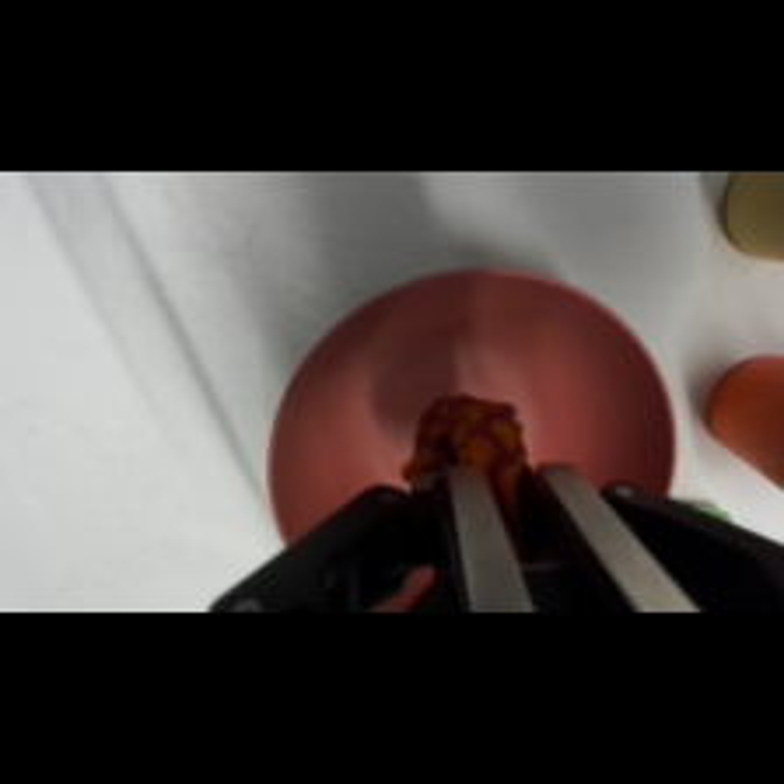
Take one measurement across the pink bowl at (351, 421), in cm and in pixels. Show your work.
Physical span ~ 15.6 cm
Edge pixels: (278, 419), (656, 369)
Apparent span = sqrt((656 - 278)**2 + (419 - 369)**2) = 381 px
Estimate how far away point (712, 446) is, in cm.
24.9
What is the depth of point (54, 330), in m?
0.221
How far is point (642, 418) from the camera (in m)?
0.188
